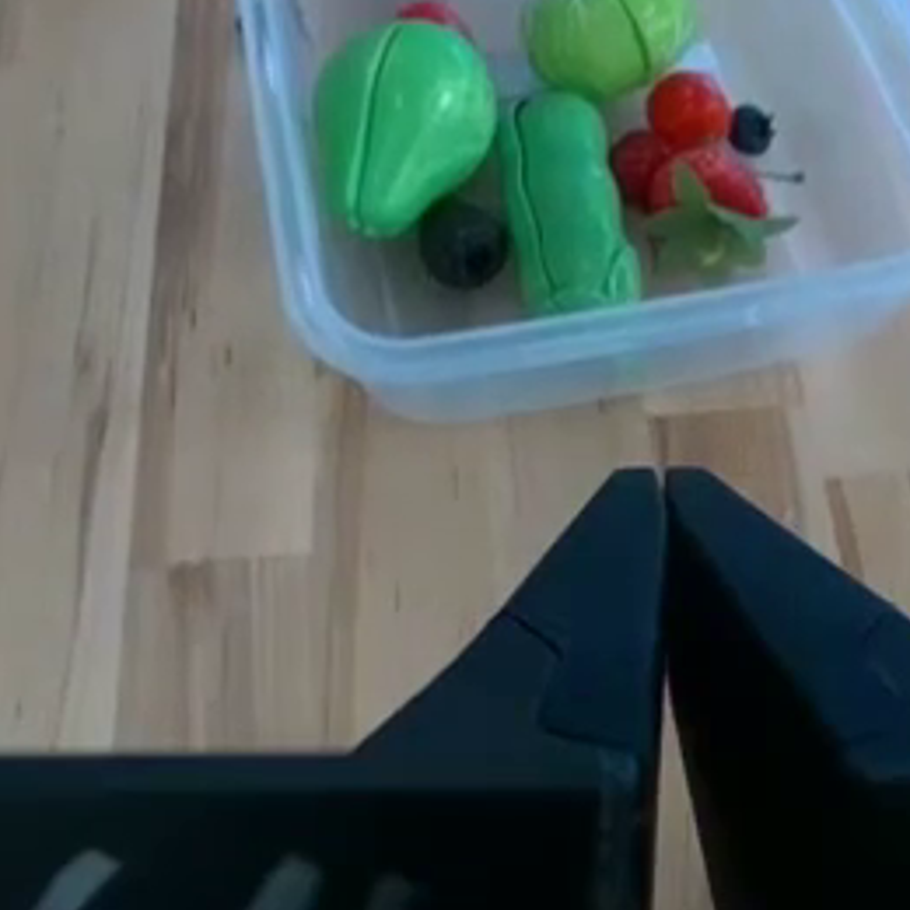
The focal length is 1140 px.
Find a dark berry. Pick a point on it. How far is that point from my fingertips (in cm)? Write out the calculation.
Where the fingertips would meet: pixel (672, 518), depth ~ 10.9 cm
Dark berry: pixel (460, 232), depth ~ 31.4 cm
Forward = object depth - fingertip depth = 31.4 - 10.9 = 20.5 cm
Right of the fingertips ~ -3.9 cm
Down from the fingertips ~ -4.4 cm
Distance = sqrt(forward**2 + right**2 + down**2) = sqrt(20.5**2 + (-3.9)**2 + (-4.4)**2) = 21.3 cm
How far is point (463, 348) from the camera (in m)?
0.244
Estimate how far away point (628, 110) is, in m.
0.351
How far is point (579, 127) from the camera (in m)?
0.318
